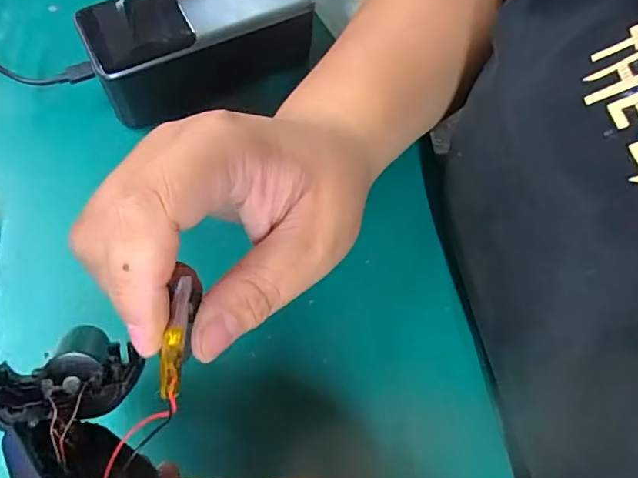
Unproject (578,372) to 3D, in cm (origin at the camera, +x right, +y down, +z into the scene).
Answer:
(9.6, 5.0, 19.2)

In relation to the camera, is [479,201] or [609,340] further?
[479,201]

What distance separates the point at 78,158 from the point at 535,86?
0.816 feet

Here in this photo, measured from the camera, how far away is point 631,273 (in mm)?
177

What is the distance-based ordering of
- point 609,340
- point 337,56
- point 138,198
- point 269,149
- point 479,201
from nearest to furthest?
point 138,198 → point 269,149 → point 609,340 → point 479,201 → point 337,56

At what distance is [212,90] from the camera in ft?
0.96

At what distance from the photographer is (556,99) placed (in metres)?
0.20

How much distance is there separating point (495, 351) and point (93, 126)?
0.26 metres

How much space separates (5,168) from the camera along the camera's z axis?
0.28 meters

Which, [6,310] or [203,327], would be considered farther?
[6,310]

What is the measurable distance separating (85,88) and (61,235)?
0.09 metres

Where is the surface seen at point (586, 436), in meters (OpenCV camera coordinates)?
(0.097, 0.071, 0.188)

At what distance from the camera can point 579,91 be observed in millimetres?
190

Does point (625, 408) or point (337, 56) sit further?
point (337, 56)

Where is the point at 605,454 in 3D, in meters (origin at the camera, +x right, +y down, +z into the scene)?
(0.099, 0.074, 0.180)

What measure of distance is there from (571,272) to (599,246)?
0.01 m

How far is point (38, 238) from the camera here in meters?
0.27

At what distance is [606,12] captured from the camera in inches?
7.49

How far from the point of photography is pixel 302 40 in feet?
0.97

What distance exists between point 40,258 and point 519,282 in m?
0.25

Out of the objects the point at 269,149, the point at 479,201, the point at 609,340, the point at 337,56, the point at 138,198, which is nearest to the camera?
the point at 138,198

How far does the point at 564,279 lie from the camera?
19.6cm

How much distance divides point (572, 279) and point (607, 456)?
6.2 cm
